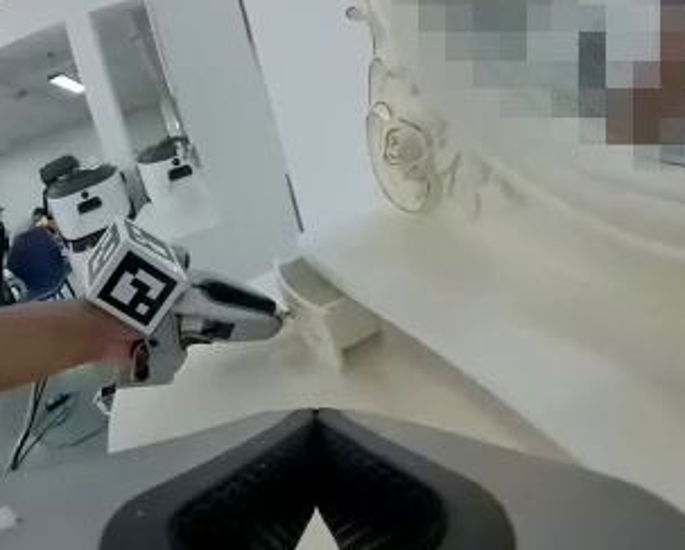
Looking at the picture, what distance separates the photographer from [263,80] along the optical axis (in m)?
0.92

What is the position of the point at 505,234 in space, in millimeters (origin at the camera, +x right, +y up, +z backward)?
(143, 33, -285)

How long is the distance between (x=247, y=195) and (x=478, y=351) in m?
0.97

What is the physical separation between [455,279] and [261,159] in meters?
0.90

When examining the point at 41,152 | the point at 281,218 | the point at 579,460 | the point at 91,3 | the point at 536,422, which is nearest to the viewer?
the point at 579,460

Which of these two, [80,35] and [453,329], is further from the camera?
[80,35]

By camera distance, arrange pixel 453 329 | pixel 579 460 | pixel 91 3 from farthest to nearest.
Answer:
pixel 91 3 > pixel 453 329 > pixel 579 460

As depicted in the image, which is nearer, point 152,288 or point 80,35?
point 152,288

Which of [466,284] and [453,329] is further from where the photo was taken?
[466,284]

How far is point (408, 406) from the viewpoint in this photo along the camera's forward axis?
0.30 meters

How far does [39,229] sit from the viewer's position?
6.756ft

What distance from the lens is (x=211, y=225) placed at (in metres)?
1.04

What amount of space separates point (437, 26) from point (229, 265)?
996 millimetres

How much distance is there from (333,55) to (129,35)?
13.000ft

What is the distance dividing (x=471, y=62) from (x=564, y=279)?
0.618 feet

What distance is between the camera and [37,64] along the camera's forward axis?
2413mm

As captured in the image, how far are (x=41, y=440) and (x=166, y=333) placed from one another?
1860 mm

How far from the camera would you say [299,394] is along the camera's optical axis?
0.34m

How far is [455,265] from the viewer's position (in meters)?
0.30

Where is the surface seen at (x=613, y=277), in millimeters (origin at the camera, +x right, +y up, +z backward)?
(183, -6, -200)

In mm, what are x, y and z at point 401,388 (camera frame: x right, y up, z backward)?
(55, -107, -317)

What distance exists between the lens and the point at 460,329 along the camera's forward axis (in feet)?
0.77

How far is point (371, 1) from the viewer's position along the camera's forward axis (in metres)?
0.28
